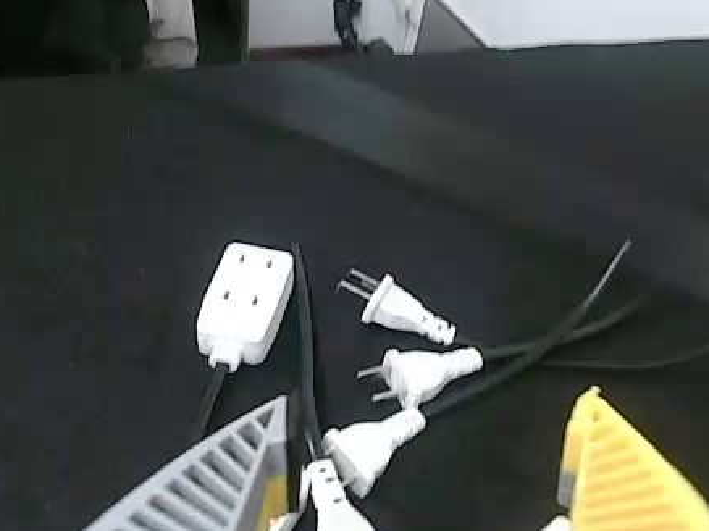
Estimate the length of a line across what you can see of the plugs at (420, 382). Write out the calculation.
Actual size ≈ 2.1 cm
Endpoints: (420, 350), (421, 403)
Size in the image = √((421 - 420)² + (403 - 350)²) = 53 px
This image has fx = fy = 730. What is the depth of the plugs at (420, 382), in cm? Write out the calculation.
Depth = focal length · actual size / size in the image = 730 · 2.1 / 53 = 28.9 cm
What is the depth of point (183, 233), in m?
0.341
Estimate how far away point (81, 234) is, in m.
0.334
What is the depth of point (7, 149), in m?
0.370
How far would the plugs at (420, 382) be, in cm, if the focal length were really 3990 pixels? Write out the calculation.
Depth = focal length · actual size / size in the image = 3990 · 2.1 / 53 = 158.1 cm
